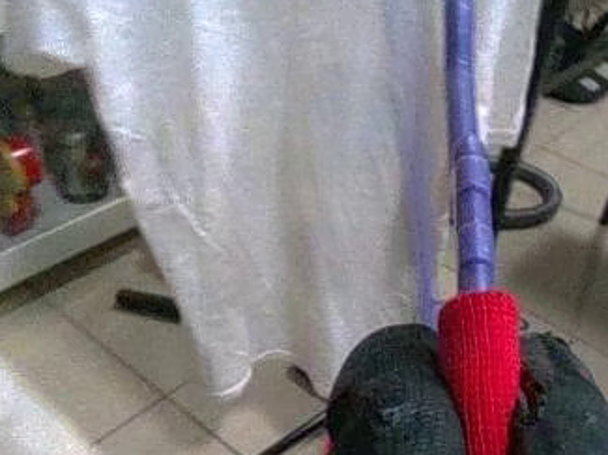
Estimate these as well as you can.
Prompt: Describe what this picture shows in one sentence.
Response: A white cloth hangs above a tiled floor, with dark and red knitted-looking gripper fingertips and a purple-wrapped rod in front of it and a shelf of containers at the left.

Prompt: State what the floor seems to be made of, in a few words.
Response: Pale tiles, probably ceramic

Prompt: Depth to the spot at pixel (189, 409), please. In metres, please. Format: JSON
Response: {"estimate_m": 1.07}

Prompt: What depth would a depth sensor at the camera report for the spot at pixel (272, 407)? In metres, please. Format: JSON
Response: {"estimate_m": 1.07}

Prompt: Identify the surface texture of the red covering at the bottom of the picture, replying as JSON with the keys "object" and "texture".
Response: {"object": "red covering", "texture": "ribbed knit"}

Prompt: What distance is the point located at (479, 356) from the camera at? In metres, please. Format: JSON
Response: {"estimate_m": 0.07}

